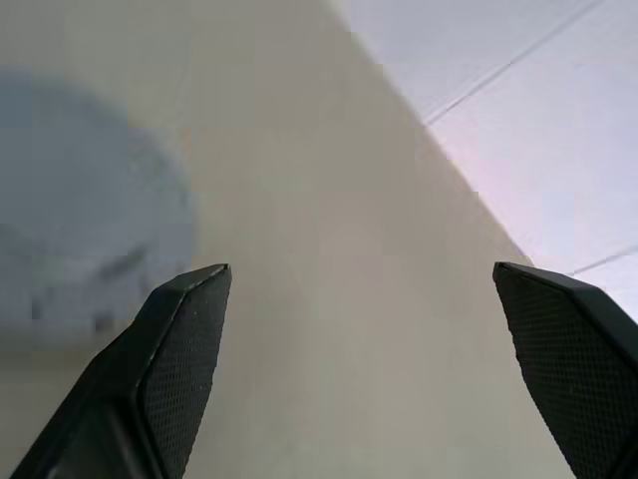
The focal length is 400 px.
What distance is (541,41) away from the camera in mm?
622

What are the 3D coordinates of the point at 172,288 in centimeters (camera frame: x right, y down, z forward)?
(-2.9, 0.9, 7.6)

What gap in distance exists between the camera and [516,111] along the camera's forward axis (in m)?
0.685

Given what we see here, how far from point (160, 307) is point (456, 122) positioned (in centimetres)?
74.2

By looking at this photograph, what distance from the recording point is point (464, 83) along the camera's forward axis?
2.244ft

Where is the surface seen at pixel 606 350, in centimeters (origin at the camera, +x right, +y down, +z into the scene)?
(4.4, 1.7, 6.2)

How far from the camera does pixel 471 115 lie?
0.707 meters

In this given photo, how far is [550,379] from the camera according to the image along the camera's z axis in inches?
3.04

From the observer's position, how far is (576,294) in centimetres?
7.1

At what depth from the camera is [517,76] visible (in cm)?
65.7

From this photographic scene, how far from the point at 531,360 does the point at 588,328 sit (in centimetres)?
2.2

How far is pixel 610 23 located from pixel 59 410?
79.1cm

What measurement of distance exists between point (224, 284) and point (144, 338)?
37mm

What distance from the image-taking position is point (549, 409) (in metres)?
0.078

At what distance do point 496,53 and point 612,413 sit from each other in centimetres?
71.9

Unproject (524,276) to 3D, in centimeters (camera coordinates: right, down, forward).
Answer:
(4.4, 0.8, 8.7)

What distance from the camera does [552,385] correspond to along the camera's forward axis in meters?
0.076
